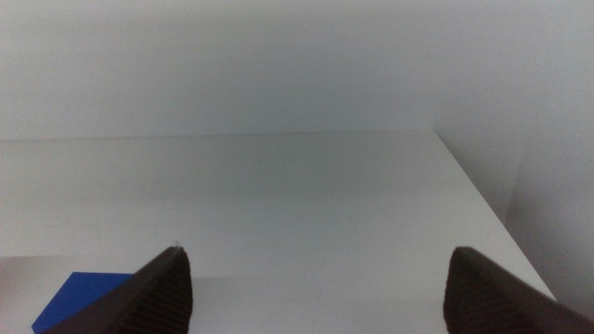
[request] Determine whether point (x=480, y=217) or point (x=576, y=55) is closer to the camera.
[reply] Closer: point (x=480, y=217)
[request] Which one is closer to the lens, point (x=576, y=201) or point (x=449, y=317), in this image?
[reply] It looks like point (x=449, y=317) is nearer.
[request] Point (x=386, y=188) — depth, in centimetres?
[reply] Looks like 51.2cm.
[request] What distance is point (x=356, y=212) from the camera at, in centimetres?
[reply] 46.6cm from the camera.
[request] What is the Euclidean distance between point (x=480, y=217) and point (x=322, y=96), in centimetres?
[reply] It's about 29.2cm.
